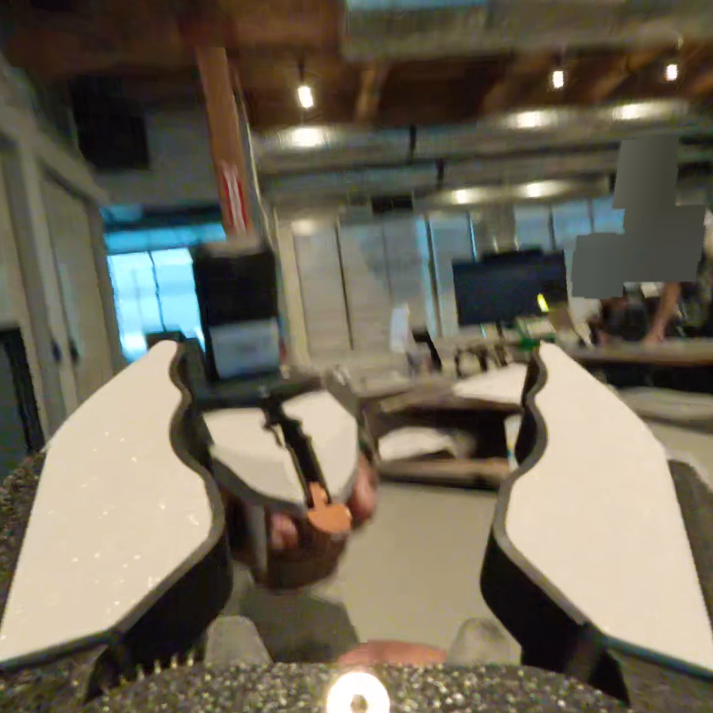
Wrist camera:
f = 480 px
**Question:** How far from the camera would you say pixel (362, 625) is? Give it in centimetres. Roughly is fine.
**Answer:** 30 centimetres

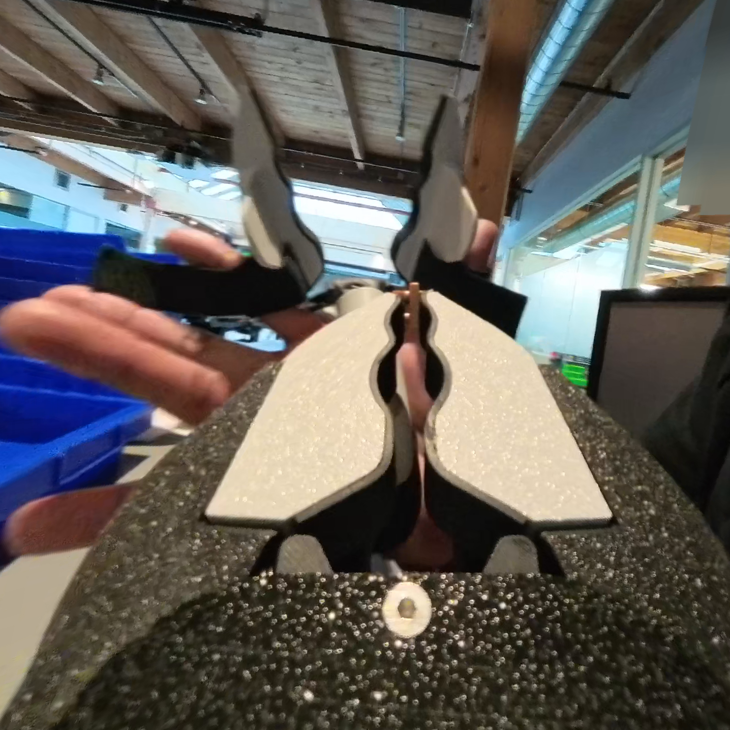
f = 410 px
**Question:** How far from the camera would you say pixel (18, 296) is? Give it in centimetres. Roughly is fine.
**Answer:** 59 centimetres

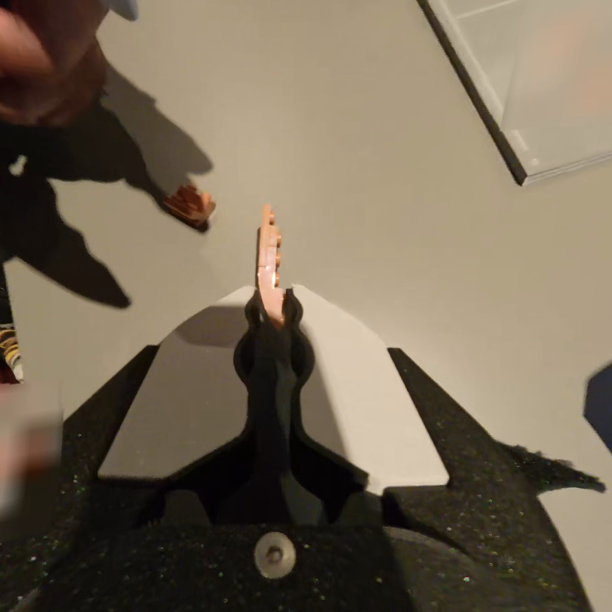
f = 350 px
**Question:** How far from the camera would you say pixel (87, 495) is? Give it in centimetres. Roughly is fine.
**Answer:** 6 centimetres

